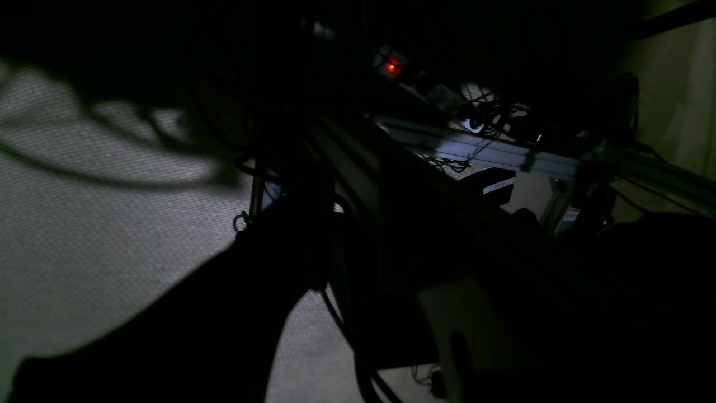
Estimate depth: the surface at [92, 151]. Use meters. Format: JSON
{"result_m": 0.440}

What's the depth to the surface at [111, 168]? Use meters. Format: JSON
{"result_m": 0.454}

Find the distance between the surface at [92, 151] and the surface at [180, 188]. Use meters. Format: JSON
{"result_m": 0.124}

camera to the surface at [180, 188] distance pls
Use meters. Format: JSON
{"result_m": 0.491}

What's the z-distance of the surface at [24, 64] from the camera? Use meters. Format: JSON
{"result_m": 0.383}

